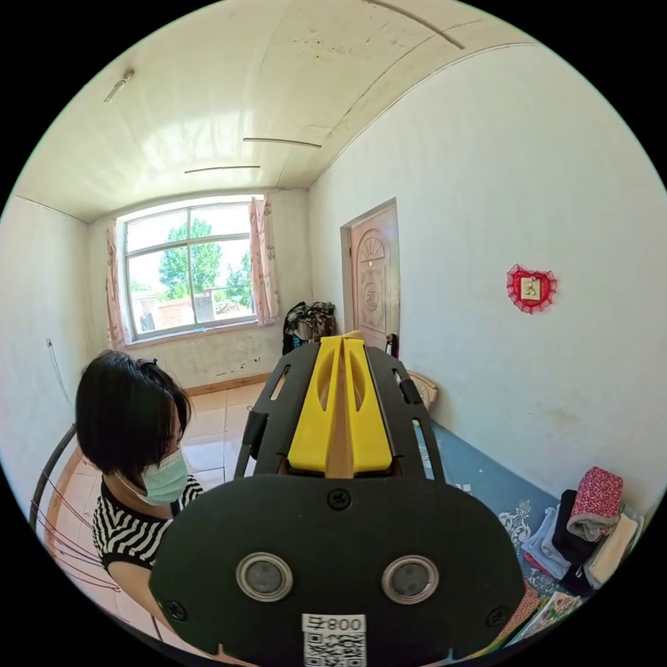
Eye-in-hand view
> What depth does the camera see the spot at pixel (159, 317) at? Roughly is fine.
Roughly 272 cm.
> From where this photo was taken, how far away is the spot at pixel (200, 266)? Roughly is fine.
Roughly 286 cm.
> what depth is the spot at pixel (412, 249) at
Roughly is fine.
Roughly 159 cm.
> Which is farther away in this picture, the spot at pixel (373, 302) or the spot at pixel (162, 303)?
The spot at pixel (162, 303).
> Report the depth value at the spot at pixel (187, 244). Roughly is fine.
Roughly 268 cm.
> Find out if the spot at pixel (204, 208) is farther than 150 cm from the camera
Yes.
> How much distance lies between the spot at pixel (412, 249) and the spot at pixel (204, 208), point to point? Roughly is fine.
Roughly 330 cm.
